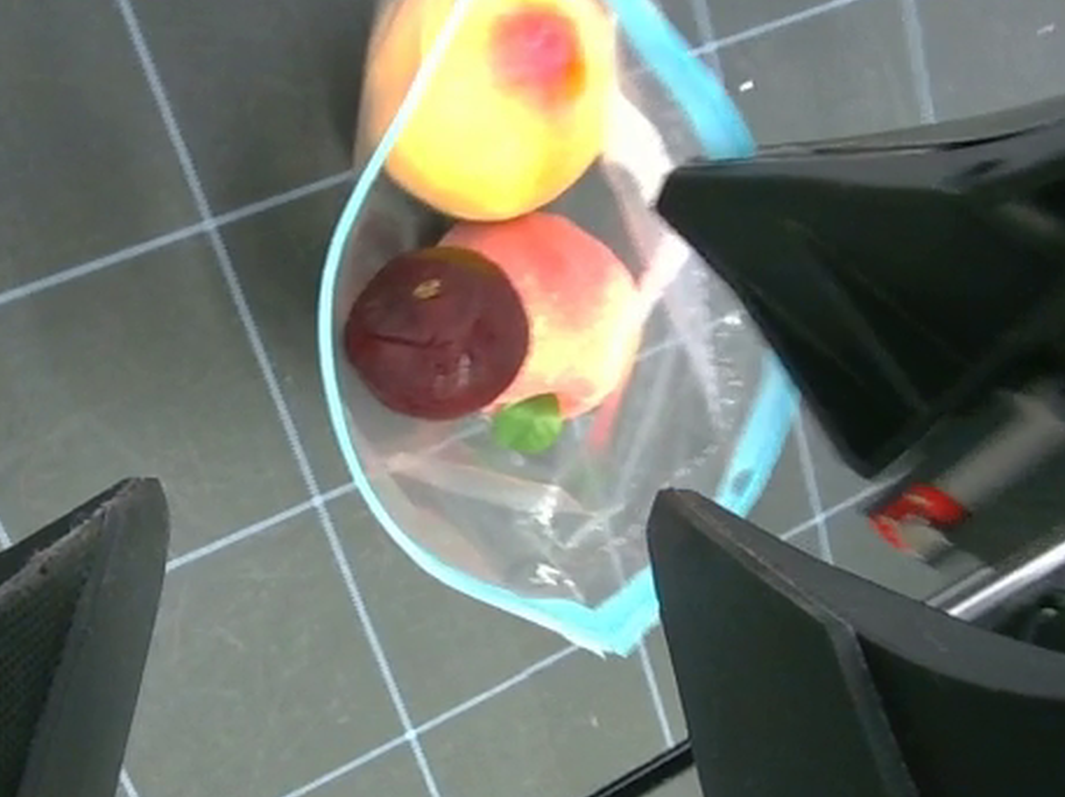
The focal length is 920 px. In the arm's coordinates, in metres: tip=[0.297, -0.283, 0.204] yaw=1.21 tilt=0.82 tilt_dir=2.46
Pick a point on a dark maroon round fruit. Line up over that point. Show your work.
Dark maroon round fruit: pixel (439, 325)
Spot straight below the gripper: (245, 394)
Gap right in the image: about 0.039 m
Gap up in the image: about 0.027 m
Image right, in the arm's axes = (cos(yaw), sin(yaw)) = (cos(1.21), sin(1.21)) = (0.353, 0.936)
Image up, in the arm's axes = (-sin(yaw), cos(yaw)) = (-0.936, 0.353)
Move = gap right * image right + gap up * image up = 0.039 * (0.353, 0.936) + 0.027 * (-0.936, 0.353) = (-0.012, 0.046) m
Target = tip + move = (0.297, -0.283) + (-0.012, 0.046) = (0.285, -0.237) m
Distance to move = sqrt((-0.012)^2 + 0.046^2) = 0.048 m
Lined up before the move (within 0.02 m)? 0.048 >= 0.02, so no
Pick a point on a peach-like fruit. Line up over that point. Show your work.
Peach-like fruit: pixel (502, 136)
Spot straight below the gripper: (245, 394)
Gap right in the image: about 0.061 m
Gap up in the image: about 0.080 m
Image right, in the arm's axes = (cos(yaw), sin(yaw)) = (cos(1.21), sin(1.21)) = (0.353, 0.936)
Image up, in the arm's axes = (-sin(yaw), cos(yaw)) = (-0.936, 0.353)
Move = gap right * image right + gap up * image up = 0.061 * (0.353, 0.936) + 0.080 * (-0.936, 0.353) = (-0.053, 0.085) m
Target = tip + move = (0.297, -0.283) + (-0.053, 0.085) = (0.244, -0.198) m
Distance to move = sqrt((-0.053)^2 + 0.085^2) = 0.100 m
Lined up before the move (within 0.02 m)? 0.100 >= 0.02, so no
